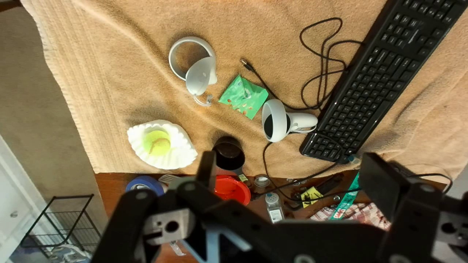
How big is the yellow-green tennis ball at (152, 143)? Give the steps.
Real span: about 6.1 cm
Endpoints: (143, 143), (170, 143)
Span in pixels = 170 - 143 = 27 px
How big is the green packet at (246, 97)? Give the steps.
Real span: about 8.5 cm
Endpoints: (227, 87), (261, 106)
Span in pixels = sqrt((261 - 227)^2 + (106 - 87)^2) = 39 px
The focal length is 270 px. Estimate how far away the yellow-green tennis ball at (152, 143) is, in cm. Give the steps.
Distance = focal length * real span / span in pixels = 270 * 6.1 / 27 = 61.0 cm
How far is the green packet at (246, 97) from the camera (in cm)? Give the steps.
Distance = focal length * real span / span in pixels = 270 * 8.5 / 39 = 58.8 cm
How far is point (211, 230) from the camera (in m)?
0.094
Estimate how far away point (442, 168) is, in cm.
72.2
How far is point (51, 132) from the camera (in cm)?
162.6
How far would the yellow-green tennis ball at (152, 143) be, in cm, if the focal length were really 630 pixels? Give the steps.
Distance = focal length * real span / span in pixels = 630 * 6.1 / 27 = 142.3 cm
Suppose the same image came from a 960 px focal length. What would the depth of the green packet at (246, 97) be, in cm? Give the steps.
Distance = focal length * real span / span in pixels = 960 * 8.5 / 39 = 209.2 cm
